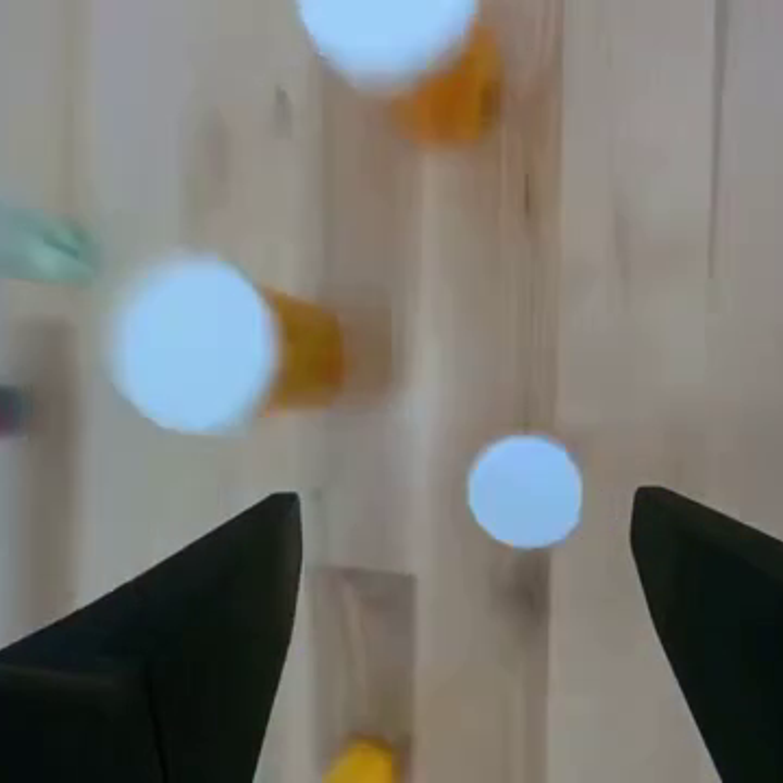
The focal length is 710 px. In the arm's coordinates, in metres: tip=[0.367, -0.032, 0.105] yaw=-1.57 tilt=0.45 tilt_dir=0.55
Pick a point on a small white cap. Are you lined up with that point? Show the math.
Small white cap: pixel (525, 490)
Where the gripper would land: (501, 487)
Error right in the picture ≈ 0.005 m
Error up in the picture ≈ -0.001 m
Picture right, in the arm's axes = (cos(yaw), sin(yaw)) = (cos(-1.57), sin(-1.57)) = (0.001, -1.000)
Picture up, in the arm's axes = (-sin(yaw), cos(yaw)) = (1.000, 0.001)
Move = error right * picture right + error up * picture up = 0.005 * (0.001, -1.000) + (-0.001) * (1.000, 0.001) = (-0.001, -0.005) m
Goal = tip + move = (0.367, -0.032) + (-0.001, -0.005) = (0.366, -0.037) m
Length of the move = sqrt((-0.001)^2 + (-0.005)^2) = 0.005 m
Lined up (within 0.02 m)? 0.005 < 0.02, so yes
